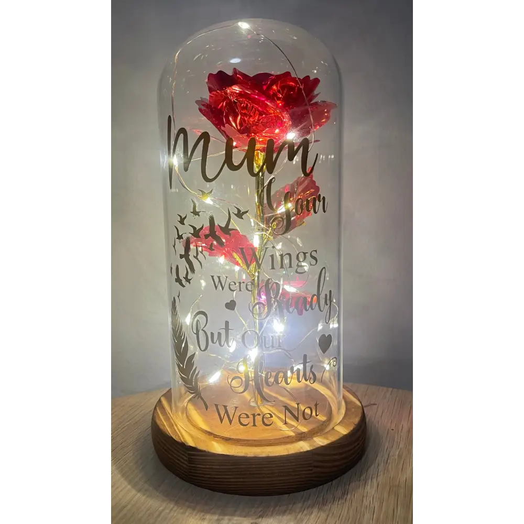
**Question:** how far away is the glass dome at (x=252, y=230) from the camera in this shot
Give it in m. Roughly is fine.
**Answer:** 0.37 meters

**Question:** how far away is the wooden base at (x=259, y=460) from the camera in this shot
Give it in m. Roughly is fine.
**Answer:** 0.33 meters

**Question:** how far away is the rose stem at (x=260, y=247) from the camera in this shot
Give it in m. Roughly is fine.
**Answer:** 0.36 meters

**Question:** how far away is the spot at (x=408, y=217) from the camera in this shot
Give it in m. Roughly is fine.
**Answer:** 0.46 meters

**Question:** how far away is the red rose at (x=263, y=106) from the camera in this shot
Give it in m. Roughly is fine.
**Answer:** 0.34 meters

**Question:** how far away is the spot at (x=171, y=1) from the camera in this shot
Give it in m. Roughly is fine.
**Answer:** 0.46 meters

